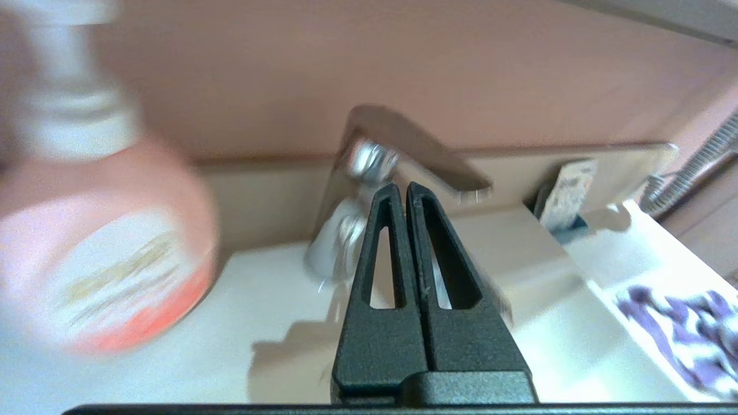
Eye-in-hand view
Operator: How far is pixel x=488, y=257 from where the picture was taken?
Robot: approximately 419 millimeters
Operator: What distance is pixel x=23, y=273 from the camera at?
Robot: approximately 183 millimeters
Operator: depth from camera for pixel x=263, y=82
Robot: approximately 254 millimeters
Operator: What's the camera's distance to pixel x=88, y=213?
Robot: approximately 176 millimeters
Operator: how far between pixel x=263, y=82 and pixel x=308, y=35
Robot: approximately 43 millimeters
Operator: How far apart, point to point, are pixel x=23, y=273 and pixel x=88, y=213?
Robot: approximately 48 millimeters
